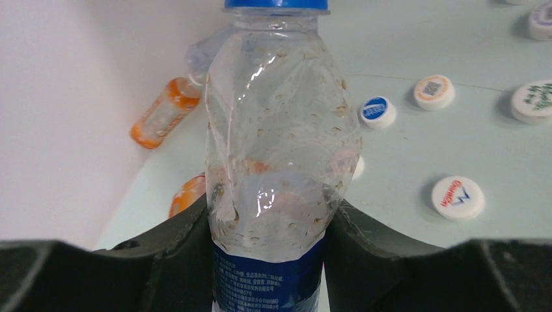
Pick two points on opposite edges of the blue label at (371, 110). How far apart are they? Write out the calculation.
Actual size ~ 2.4 cm
Edges: (364, 117), (384, 99)
Size in pixels = sqrt((384 - 364)**2 + (117 - 99)**2) = 27 px
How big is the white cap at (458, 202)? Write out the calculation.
Actual size ~ 3.1 cm
Edges: (458, 176), (458, 220)
Size in pixels = 220 - 176 = 44 px
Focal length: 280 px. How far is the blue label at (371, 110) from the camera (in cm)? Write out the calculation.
Depth = focal length * actual size / size in pixels = 280 * 2.4 / 27 = 24.9 cm
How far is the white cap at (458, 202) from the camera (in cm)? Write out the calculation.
Depth = focal length * actual size / size in pixels = 280 * 3.1 / 44 = 19.7 cm
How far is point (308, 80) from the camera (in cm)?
8.4
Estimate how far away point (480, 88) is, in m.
0.225
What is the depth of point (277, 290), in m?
0.093
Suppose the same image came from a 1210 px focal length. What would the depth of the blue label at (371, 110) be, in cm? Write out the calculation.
Depth = focal length * actual size / size in pixels = 1210 * 2.4 / 27 = 107.6 cm
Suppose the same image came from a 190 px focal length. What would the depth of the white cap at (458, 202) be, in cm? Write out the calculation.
Depth = focal length * actual size / size in pixels = 190 * 3.1 / 44 = 13.4 cm
